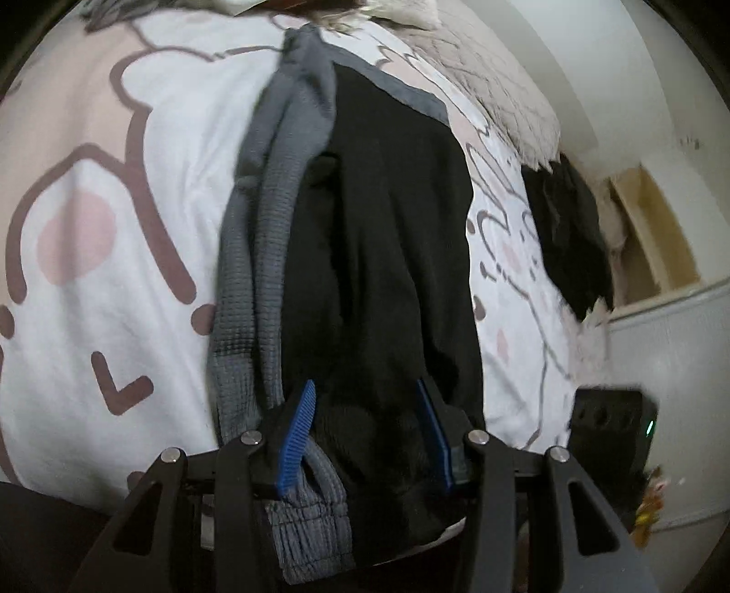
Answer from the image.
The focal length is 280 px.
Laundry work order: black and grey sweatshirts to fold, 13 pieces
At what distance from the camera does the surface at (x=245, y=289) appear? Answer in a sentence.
Looking through the camera, the surface at (x=245, y=289) is about 11.1 cm away.
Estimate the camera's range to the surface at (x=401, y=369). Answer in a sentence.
The camera is separated from the surface at (x=401, y=369) by 14.6 cm.
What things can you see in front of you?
I can see a folded garment, a patterned bed cover, a quilted beige item, some dark cloth, an open wooden box-like object and my gripper's jaws.
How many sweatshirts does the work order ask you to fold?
13 pieces
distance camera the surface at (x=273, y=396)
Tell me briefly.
The depth at the surface at (x=273, y=396) is 10.8 cm.
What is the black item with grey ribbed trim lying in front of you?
A folded garment
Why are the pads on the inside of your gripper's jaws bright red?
The pads on the inside of the jaws are blue, not red.
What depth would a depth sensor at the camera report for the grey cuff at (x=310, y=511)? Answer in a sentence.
The grey cuff at (x=310, y=511) is at a depth of 10.2 cm.
